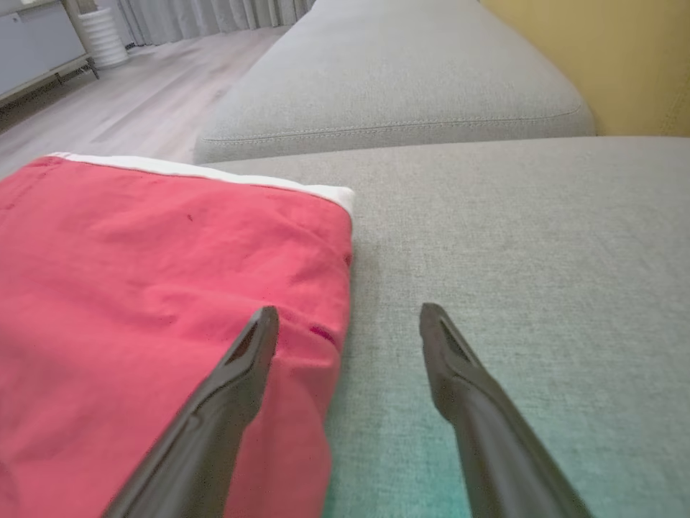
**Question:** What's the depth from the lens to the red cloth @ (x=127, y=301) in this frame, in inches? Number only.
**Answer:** 4.9

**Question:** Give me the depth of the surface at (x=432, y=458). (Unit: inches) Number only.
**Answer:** 4.6

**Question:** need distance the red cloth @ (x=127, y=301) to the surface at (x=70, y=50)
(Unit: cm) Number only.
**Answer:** 304.1

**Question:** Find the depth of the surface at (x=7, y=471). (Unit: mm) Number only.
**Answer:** 98

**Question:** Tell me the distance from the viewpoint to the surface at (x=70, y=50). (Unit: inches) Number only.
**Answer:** 89.8

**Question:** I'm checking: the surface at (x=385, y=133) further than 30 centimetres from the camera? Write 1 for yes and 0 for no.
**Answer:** 1

